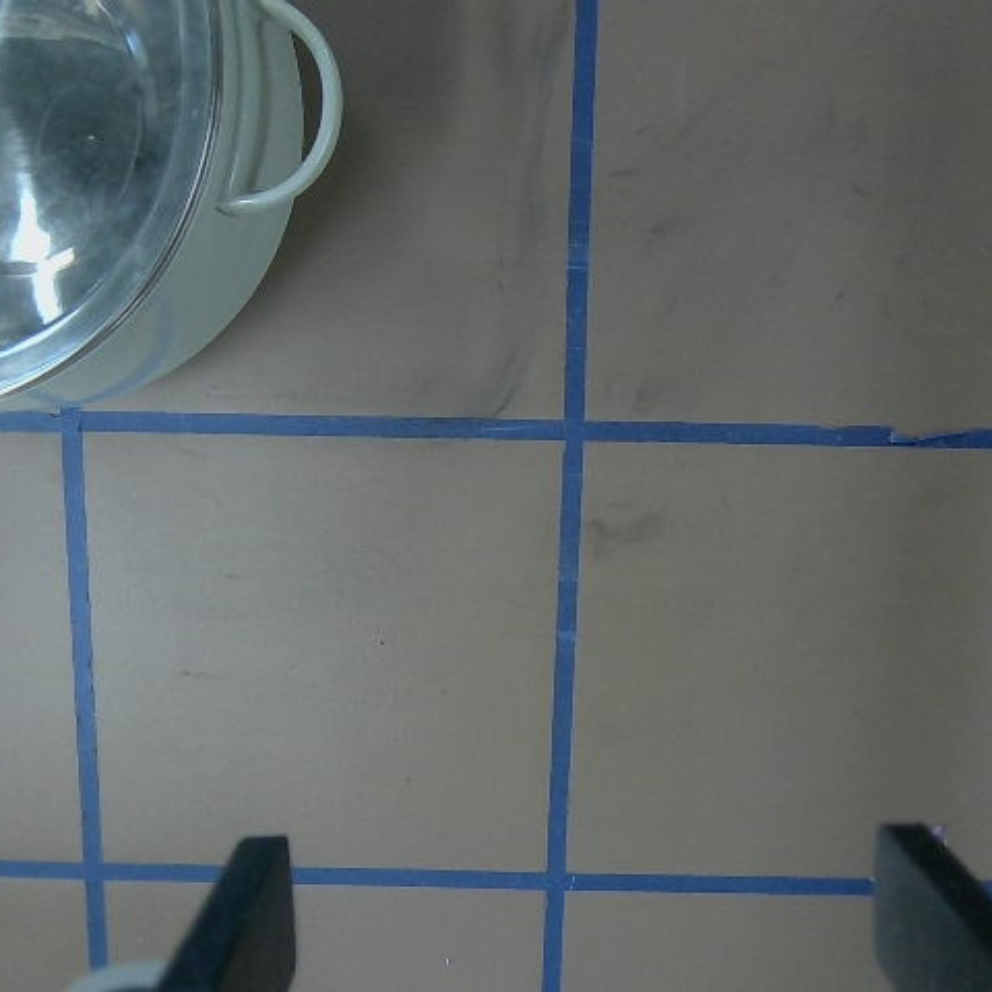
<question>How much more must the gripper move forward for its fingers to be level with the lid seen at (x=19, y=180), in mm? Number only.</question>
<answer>239</answer>
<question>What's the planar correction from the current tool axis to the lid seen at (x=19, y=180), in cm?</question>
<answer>20.8 left, then 16.4 up</answer>
